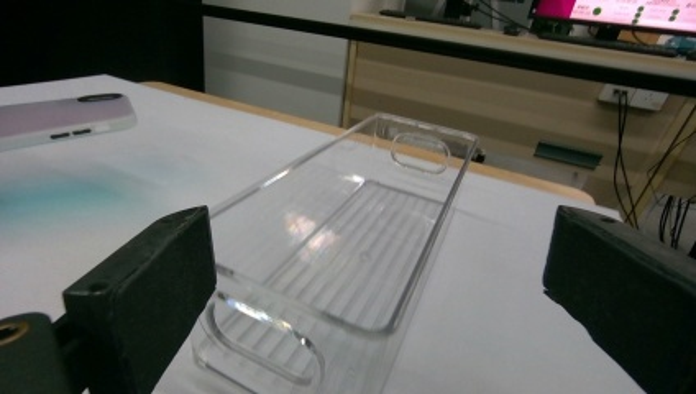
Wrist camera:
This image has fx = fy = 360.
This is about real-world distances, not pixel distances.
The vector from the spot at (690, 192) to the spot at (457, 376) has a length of 58 in.
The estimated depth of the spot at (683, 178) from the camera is 46 in.
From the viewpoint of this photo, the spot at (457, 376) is 7 in away.
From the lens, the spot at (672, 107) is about 44 in away.
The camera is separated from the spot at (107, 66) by 53 in.
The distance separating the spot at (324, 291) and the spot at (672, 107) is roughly 56 in.
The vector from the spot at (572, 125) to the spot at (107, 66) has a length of 68 in.
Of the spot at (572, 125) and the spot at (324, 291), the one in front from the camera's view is the spot at (324, 291).
